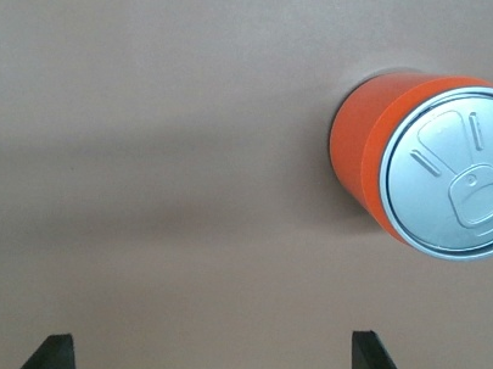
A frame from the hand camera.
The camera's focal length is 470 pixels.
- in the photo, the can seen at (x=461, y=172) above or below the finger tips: above
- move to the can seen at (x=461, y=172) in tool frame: 21.1 cm to the right, 2.4 cm up, 26.7 cm forward
